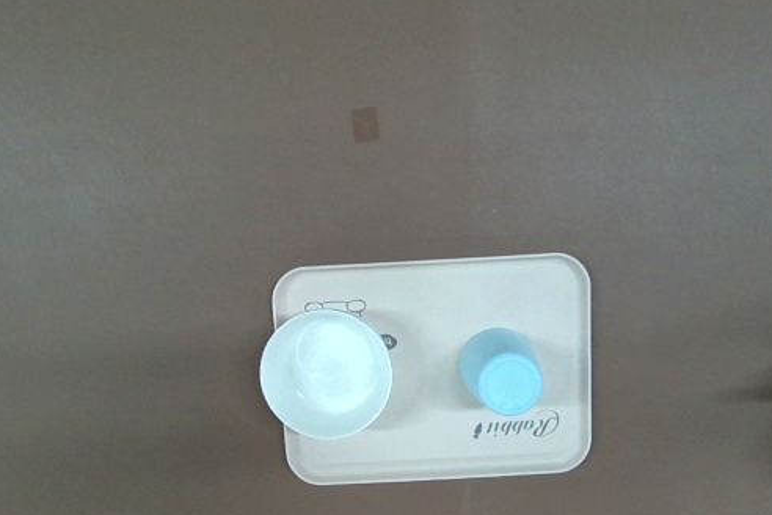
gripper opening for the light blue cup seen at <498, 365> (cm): 6.4
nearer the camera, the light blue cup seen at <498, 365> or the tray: light blue cup
